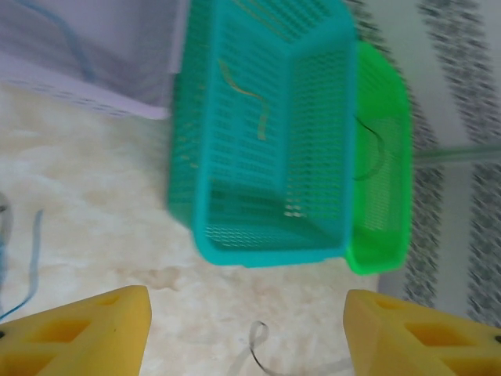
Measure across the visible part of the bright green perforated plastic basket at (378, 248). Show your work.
True size ≈ 37.6 cm
Edge pixels: (376, 272), (388, 63)
Size in pixels = √((388 − 376)² + (272 − 63)²) = 209 px
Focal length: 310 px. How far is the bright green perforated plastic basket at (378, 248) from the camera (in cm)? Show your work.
Distance from the camera = focal length × true size ÷ size in pixels = 310 × 37.6 ÷ 209 = 55.8 cm
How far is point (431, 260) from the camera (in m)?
0.755
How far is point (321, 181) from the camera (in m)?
0.445
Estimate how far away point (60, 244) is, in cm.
26.7
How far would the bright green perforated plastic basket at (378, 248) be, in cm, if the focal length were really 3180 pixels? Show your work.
Distance from the camera = focal length × true size ÷ size in pixels = 3180 × 37.6 ÷ 209 = 572.1 cm
